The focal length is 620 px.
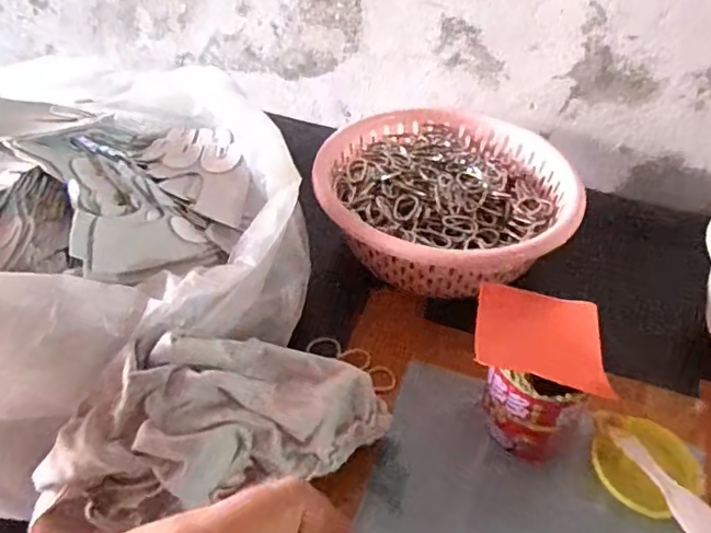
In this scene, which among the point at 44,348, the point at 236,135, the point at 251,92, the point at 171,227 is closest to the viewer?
the point at 44,348

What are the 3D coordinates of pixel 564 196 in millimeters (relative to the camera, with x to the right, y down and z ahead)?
(178, -62, 524)

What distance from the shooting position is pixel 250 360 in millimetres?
407

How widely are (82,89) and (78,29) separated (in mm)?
310

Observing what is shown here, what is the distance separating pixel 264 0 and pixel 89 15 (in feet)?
0.848

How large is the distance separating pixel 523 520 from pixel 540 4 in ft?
1.431

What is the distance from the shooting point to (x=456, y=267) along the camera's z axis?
19.16 inches

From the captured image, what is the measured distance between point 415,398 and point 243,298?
145 millimetres

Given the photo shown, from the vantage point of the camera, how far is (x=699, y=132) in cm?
58.2

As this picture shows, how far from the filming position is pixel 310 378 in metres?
0.405

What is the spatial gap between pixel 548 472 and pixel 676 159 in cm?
35.5

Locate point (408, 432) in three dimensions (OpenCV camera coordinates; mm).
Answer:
(36, 112, 443)

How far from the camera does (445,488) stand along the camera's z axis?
16.39 inches

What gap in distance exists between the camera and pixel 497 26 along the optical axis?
58.6cm

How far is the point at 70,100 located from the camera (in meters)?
0.549

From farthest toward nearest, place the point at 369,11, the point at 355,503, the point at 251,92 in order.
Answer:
the point at 251,92
the point at 369,11
the point at 355,503

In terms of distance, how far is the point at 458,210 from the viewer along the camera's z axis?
53.9 centimetres

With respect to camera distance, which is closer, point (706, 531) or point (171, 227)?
point (706, 531)

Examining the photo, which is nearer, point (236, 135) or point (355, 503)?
point (355, 503)

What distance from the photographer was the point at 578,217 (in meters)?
0.497

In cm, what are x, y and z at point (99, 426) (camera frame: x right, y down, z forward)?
(-14.4, 8.8, 35.9)

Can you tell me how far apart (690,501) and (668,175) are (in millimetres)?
336
